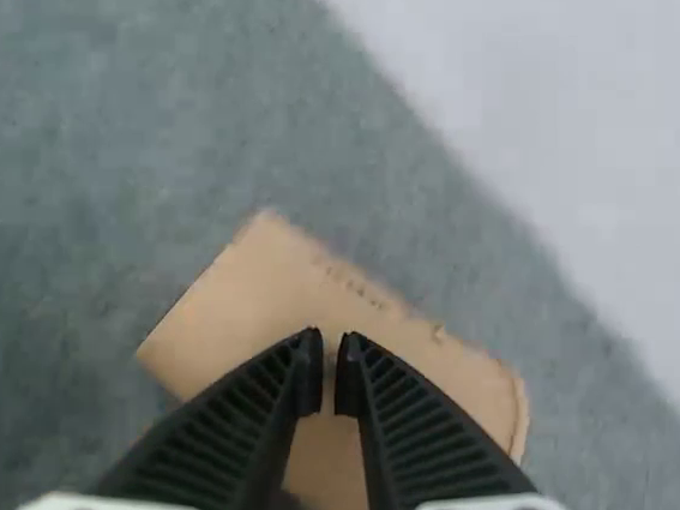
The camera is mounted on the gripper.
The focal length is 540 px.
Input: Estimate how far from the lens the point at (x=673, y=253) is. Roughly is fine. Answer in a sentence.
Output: The distance from the camera to the point at (x=673, y=253) is 23 centimetres.
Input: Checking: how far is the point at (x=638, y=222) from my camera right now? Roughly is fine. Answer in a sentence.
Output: In camera coordinates, the point at (x=638, y=222) has a depth of 23 centimetres.
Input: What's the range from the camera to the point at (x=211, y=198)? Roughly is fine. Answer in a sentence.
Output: The distance from the camera to the point at (x=211, y=198) is 18 centimetres.
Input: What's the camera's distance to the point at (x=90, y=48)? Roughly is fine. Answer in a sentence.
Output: Along the camera's viewing axis, the point at (x=90, y=48) is 16 centimetres out.
